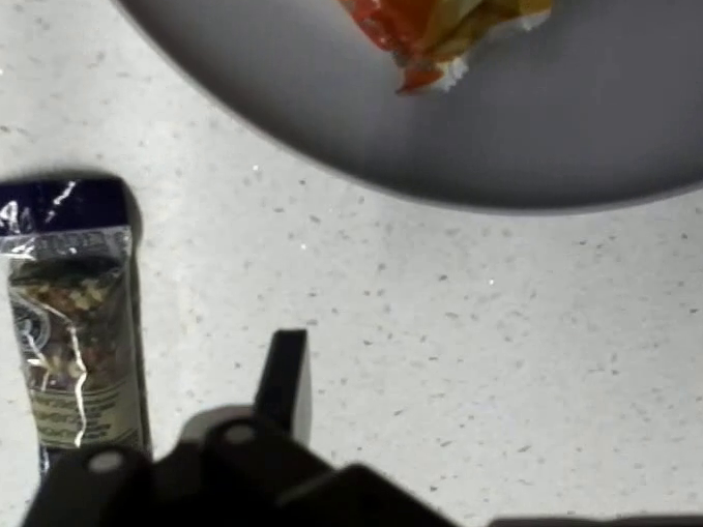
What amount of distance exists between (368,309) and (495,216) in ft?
0.169

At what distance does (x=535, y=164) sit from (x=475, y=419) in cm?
10.0

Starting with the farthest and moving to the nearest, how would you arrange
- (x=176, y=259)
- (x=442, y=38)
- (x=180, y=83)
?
(x=176, y=259), (x=180, y=83), (x=442, y=38)

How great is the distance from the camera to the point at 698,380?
25.5 centimetres

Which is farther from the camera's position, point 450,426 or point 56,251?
point 450,426

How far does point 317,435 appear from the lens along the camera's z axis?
0.273m

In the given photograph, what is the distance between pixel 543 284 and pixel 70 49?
15.8cm

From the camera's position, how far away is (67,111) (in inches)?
8.80

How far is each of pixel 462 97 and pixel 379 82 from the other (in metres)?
0.024

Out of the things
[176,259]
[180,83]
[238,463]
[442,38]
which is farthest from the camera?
[176,259]

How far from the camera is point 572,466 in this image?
10.81 inches

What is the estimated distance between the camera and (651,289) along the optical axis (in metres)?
0.241

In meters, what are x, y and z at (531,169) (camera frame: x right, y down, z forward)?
(0.051, -0.027, 0.213)

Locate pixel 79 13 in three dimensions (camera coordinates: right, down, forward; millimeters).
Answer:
(-75, -69, 211)

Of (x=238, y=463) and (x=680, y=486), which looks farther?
(x=680, y=486)

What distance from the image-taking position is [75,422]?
0.824ft

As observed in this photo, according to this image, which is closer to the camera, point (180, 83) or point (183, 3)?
point (183, 3)

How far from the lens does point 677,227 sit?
0.231 metres

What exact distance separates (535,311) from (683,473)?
91mm

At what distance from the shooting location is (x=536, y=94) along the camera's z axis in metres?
0.210

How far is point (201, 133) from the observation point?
0.225 metres

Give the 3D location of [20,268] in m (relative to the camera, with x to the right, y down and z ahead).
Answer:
(-0.101, 0.002, 0.234)

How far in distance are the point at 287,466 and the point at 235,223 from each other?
14.2 cm
